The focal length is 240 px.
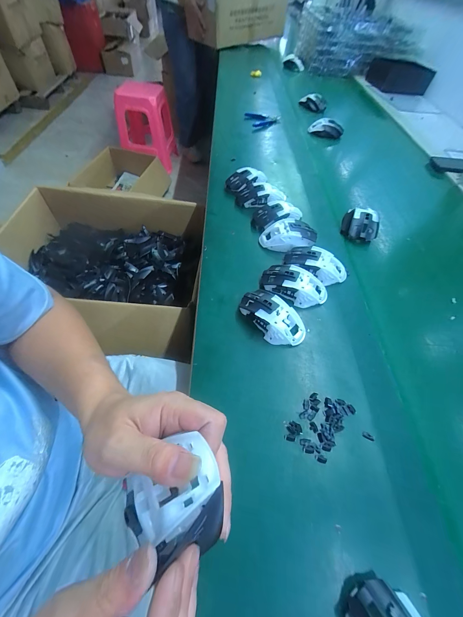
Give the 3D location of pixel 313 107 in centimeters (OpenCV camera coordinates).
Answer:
(31.1, -76.0, 92.0)

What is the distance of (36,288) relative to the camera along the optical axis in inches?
11.29

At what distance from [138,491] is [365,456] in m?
0.274

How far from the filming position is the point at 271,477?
11.60 inches

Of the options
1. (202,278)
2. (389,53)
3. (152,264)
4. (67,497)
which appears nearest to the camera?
(67,497)

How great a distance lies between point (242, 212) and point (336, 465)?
1.671 feet

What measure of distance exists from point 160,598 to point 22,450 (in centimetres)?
24.3

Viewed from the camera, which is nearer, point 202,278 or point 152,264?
point 202,278

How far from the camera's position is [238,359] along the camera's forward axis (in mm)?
372

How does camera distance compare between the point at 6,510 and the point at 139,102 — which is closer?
the point at 6,510

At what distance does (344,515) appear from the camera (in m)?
0.274

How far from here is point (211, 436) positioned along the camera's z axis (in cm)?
17.8

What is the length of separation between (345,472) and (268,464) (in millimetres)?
93

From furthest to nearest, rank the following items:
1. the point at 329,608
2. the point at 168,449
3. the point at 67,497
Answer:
the point at 67,497
the point at 329,608
the point at 168,449

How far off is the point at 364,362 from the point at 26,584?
503 mm

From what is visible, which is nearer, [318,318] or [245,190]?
[318,318]

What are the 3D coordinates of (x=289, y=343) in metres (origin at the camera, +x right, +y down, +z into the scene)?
(0.091, 0.055, 0.381)

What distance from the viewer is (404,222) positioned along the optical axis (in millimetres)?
853

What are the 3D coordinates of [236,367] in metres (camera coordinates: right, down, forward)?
(0.007, 0.088, 0.365)

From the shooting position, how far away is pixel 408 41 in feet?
3.510

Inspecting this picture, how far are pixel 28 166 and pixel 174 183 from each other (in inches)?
43.64

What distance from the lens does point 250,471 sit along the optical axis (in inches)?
11.68

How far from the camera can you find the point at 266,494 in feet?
0.936
